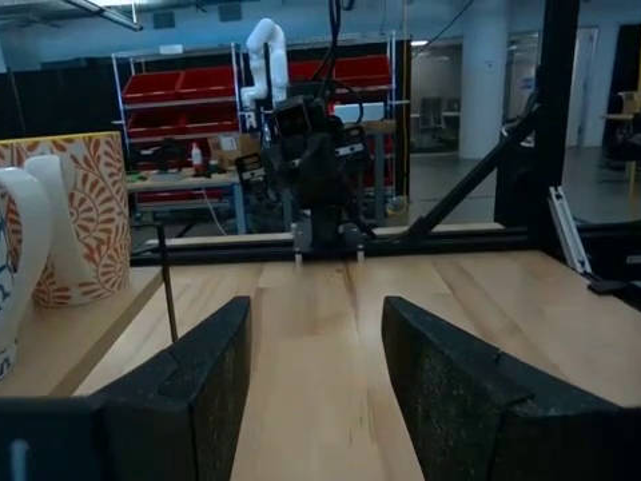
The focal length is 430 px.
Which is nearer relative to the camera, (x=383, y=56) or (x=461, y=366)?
(x=461, y=366)

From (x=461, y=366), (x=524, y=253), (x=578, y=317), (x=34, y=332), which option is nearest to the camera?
(x=461, y=366)

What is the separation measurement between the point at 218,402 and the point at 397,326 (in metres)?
0.04

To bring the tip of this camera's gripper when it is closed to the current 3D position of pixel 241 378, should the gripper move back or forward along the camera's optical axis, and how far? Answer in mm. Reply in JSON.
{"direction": "back", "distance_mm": 22}

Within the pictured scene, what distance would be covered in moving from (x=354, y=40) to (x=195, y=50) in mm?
1664

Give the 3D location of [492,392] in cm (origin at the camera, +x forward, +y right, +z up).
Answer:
(6.5, 2.5, -2.2)

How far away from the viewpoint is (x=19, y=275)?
0.18 meters

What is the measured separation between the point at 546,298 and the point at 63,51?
5354 mm

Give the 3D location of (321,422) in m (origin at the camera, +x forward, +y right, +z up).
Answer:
(0.352, 0.000, -0.149)

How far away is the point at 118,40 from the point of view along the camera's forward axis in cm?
448.1

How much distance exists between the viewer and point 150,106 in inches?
167.52

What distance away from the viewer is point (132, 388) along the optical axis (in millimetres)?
61

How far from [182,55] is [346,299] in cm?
473.2

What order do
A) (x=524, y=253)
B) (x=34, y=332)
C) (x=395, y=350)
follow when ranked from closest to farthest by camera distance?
(x=395, y=350) → (x=34, y=332) → (x=524, y=253)

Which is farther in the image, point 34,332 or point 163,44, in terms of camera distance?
point 163,44

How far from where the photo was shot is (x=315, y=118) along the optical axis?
0.60 m

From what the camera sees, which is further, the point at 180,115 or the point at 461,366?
the point at 180,115

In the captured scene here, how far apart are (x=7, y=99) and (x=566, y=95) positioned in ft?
16.06

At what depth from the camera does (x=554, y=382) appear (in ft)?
0.22

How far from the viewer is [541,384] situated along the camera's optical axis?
67 millimetres

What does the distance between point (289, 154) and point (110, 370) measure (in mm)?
361

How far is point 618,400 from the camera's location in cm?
37.5

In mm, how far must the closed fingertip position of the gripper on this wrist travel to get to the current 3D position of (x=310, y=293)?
478

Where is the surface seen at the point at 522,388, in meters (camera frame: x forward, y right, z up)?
(0.065, 0.029, -0.021)

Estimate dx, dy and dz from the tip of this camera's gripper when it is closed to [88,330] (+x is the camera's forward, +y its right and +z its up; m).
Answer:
(0.128, -0.135, -0.032)

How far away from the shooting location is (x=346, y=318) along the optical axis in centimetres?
51.7

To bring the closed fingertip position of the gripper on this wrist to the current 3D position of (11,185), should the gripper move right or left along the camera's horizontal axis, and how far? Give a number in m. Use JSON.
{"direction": "left", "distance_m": 0.132}
